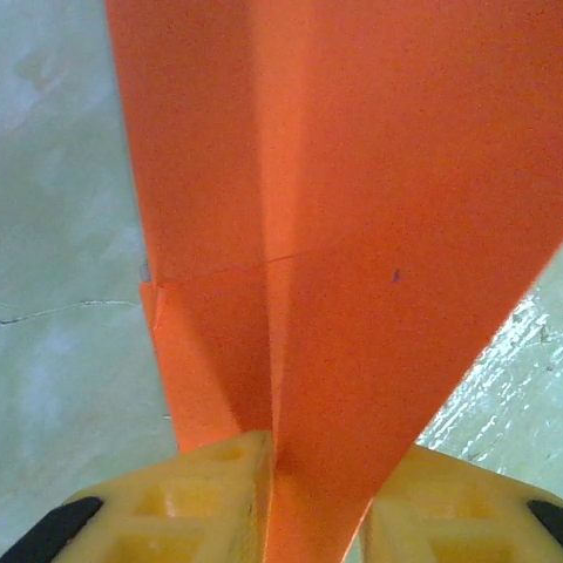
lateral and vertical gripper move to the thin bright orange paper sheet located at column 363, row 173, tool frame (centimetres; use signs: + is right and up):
[1.0, 4.5]
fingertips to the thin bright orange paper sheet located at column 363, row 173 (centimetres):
5.4
